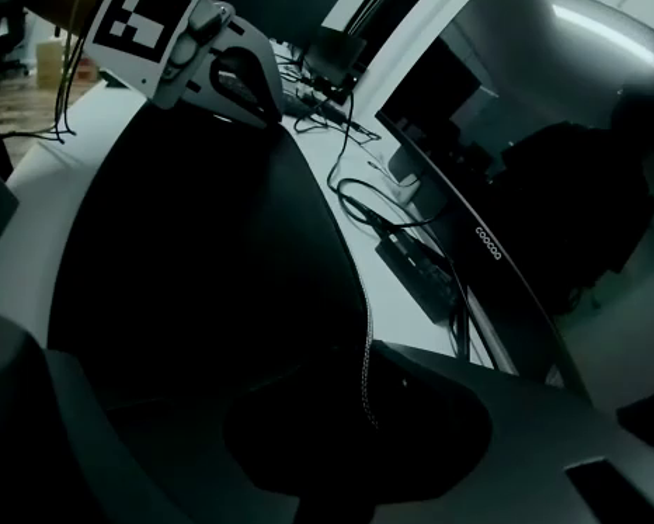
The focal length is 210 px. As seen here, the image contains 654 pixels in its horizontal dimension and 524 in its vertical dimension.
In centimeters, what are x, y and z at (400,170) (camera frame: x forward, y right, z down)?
(41.3, 15.6, -19.7)

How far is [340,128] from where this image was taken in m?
0.503

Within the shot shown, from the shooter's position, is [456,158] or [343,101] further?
[343,101]

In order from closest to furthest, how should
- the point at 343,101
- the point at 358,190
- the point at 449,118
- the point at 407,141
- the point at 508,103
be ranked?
the point at 508,103 < the point at 449,118 < the point at 407,141 < the point at 358,190 < the point at 343,101

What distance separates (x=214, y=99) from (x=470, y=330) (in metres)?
0.413

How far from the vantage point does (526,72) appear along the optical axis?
121 mm

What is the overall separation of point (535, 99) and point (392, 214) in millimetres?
271

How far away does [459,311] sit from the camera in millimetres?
251

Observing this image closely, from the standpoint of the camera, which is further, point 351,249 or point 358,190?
point 358,190

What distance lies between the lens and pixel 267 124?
20.2 centimetres

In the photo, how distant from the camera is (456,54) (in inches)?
7.44

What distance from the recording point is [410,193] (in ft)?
1.283

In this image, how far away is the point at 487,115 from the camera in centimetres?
17.7

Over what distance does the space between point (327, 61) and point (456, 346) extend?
99.7 cm

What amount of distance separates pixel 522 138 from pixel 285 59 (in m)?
1.140

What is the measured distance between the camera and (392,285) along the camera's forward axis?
251 millimetres

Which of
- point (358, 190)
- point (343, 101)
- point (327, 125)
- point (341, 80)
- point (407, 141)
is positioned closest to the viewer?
point (407, 141)

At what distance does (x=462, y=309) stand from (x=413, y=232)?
0.148 meters

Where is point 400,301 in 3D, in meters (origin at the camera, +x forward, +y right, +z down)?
(0.243, 0.086, 0.048)

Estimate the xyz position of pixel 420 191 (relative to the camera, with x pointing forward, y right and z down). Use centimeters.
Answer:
(37.6, 18.2, -13.7)

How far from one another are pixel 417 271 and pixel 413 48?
741 millimetres

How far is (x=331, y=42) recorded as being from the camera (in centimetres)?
59.9

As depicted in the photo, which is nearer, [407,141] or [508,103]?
[508,103]
